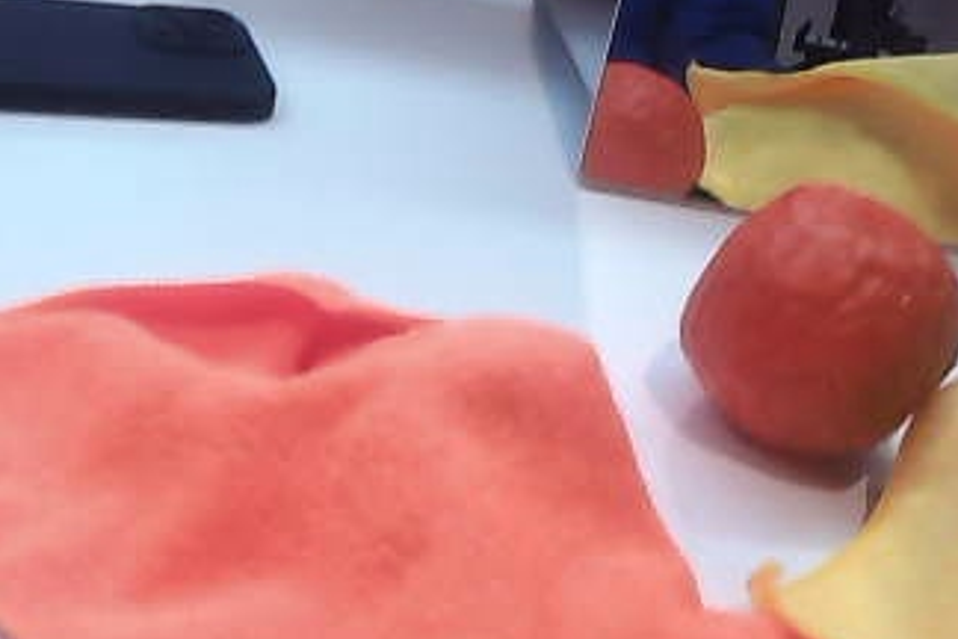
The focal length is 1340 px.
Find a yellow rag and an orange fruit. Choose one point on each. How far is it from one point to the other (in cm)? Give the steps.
Yellow rag: pixel (926, 128), depth ≈ 49.9 cm
Orange fruit: pixel (829, 312), depth ≈ 34.2 cm
Gap across the image ≈ 12.3 cm
Depth gap = 49.9 - 34.2 = 15.7 cm
Total distance = sqrt(gap across the image^2 + depth gap^2) = sqrt(12.3^2 + 15.7^2) = 19.9 cm
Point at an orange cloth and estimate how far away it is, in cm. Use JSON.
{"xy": [335, 548], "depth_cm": 27.0}
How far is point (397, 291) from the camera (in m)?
0.420
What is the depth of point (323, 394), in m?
0.286
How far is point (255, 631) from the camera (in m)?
0.263
